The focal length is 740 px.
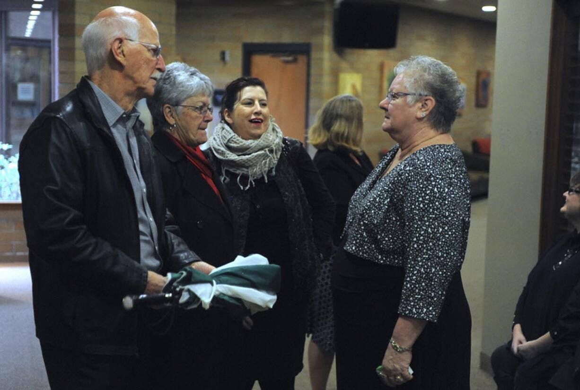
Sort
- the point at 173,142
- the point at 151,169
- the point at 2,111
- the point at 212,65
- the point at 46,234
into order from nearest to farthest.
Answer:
1. the point at 46,234
2. the point at 151,169
3. the point at 173,142
4. the point at 2,111
5. the point at 212,65

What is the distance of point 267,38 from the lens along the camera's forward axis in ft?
32.6

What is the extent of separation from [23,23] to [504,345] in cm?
561

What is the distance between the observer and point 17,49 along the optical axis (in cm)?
700

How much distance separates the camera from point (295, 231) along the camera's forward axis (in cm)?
288

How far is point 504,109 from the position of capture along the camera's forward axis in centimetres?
372

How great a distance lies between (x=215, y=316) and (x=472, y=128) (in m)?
12.2

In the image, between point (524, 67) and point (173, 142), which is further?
point (524, 67)

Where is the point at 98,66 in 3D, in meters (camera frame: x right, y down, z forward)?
(-0.49, -0.33, 1.89)

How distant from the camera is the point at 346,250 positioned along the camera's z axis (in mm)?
2254

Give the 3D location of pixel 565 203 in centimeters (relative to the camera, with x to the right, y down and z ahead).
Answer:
(120, 4, 324)

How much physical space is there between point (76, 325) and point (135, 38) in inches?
28.7

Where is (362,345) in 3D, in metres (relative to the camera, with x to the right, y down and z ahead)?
(0.22, 0.46, 2.26)

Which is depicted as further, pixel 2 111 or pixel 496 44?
pixel 2 111

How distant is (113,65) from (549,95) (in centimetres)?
234

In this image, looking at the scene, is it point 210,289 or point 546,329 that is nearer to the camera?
point 210,289

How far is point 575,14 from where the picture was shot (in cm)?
346

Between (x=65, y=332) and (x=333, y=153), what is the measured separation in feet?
7.21

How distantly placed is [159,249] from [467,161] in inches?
445

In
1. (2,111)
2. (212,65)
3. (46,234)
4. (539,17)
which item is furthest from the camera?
(212,65)

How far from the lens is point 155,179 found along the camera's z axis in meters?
2.02

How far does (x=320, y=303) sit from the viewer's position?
3449 millimetres

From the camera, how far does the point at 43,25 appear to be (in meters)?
6.79
